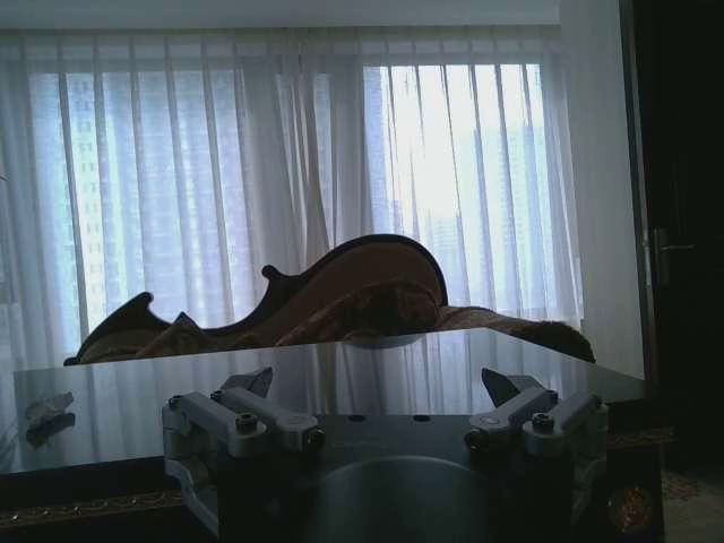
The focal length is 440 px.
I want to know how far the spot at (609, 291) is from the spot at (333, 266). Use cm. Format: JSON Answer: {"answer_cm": 131.5}
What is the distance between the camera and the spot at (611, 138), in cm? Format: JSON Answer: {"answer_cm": 197.6}
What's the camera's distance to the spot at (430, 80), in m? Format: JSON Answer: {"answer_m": 2.722}
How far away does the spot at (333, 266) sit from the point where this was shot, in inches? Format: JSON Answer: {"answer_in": 79.0}
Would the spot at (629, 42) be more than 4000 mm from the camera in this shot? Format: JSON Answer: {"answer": false}
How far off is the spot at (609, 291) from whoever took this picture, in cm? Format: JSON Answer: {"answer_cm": 208.8}
